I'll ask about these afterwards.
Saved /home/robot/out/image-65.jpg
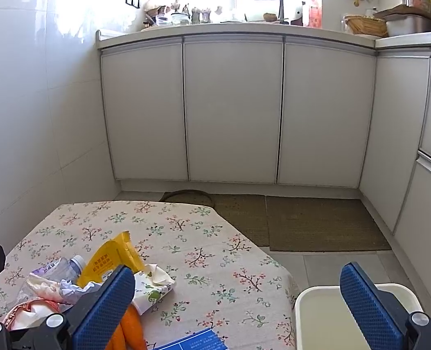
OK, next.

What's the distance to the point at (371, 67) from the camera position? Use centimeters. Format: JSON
{"answer_cm": 84}
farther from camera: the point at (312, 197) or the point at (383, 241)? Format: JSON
{"answer": "point at (312, 197)"}
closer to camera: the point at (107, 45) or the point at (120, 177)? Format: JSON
{"answer": "point at (107, 45)"}
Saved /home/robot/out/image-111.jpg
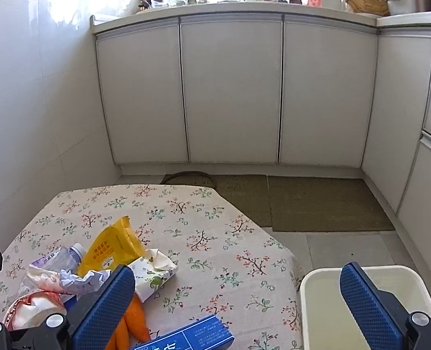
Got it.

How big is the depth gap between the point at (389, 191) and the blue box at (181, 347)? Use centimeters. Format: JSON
{"answer_cm": 56}
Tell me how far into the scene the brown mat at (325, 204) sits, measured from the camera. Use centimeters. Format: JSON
{"answer_cm": 95}
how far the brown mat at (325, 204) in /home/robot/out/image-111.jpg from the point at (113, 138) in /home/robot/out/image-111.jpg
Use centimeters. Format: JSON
{"answer_cm": 101}
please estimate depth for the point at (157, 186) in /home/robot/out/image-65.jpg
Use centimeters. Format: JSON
{"answer_cm": 124}
